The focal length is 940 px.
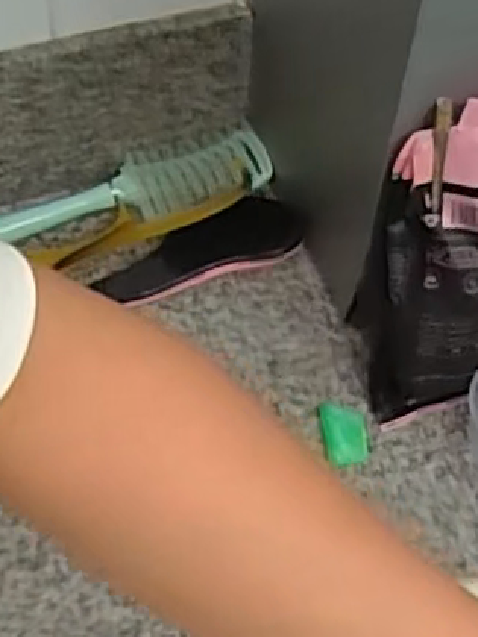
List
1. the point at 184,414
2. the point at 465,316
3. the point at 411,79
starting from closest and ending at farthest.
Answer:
1. the point at 184,414
2. the point at 411,79
3. the point at 465,316

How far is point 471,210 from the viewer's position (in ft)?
1.99

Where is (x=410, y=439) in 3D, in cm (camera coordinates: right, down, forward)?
(12.8, 9.0, 70.3)

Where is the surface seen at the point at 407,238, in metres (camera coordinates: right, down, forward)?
(0.113, -0.054, 0.624)

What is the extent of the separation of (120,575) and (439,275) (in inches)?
15.40

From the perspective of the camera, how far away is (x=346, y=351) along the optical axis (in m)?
0.75

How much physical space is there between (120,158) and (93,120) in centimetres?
6.3

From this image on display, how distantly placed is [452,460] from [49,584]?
0.30 metres

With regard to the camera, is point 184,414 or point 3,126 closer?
point 184,414

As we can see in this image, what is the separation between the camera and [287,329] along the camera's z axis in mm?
749

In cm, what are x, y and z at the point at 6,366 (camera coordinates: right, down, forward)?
(-6.8, 1.4, 28.2)

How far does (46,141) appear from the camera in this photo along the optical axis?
0.77 metres

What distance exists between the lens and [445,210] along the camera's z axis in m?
0.61

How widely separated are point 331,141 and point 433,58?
342mm

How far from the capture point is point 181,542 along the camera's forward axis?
285 millimetres

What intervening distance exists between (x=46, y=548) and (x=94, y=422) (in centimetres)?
39.0

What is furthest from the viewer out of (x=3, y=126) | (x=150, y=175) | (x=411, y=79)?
(x=150, y=175)

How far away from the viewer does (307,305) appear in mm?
770

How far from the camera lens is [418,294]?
0.65 metres

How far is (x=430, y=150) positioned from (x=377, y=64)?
0.997 feet

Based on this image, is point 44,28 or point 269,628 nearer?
point 269,628

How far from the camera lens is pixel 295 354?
733 millimetres

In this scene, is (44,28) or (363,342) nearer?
(44,28)
